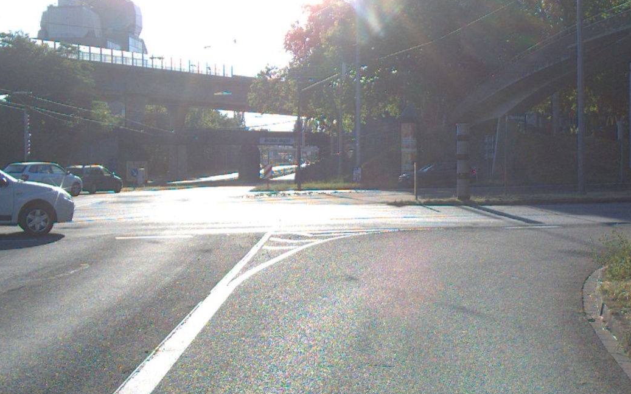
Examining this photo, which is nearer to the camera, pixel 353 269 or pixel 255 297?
pixel 255 297

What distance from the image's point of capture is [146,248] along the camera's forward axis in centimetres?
1724

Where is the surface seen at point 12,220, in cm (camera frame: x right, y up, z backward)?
(-589, -43, -1952)

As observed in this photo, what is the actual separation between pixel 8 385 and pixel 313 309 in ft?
12.6

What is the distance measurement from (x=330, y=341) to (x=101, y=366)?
1922mm

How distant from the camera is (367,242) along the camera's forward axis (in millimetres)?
18027

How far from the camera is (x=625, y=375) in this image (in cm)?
716

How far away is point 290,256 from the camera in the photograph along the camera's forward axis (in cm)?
1560

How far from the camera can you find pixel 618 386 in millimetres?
6797

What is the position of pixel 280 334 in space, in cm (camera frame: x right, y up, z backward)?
(-30, -114, -867)

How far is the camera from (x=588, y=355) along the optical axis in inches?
310

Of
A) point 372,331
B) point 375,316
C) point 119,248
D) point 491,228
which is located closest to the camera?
point 372,331

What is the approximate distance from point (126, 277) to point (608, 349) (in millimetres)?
6868

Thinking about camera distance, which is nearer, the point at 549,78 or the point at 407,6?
the point at 549,78

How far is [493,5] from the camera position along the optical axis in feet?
234

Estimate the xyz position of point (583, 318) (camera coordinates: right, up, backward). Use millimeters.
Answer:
(2658, -1150, -9670)

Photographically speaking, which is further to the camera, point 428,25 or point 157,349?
point 428,25

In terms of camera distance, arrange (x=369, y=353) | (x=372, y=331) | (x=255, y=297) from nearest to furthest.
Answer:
1. (x=369, y=353)
2. (x=372, y=331)
3. (x=255, y=297)

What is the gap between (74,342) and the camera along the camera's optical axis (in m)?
8.39

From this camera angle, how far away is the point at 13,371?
7.27 metres

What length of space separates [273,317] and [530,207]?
2097 cm

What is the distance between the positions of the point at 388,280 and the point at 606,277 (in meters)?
2.72

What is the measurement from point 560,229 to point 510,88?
44540 mm
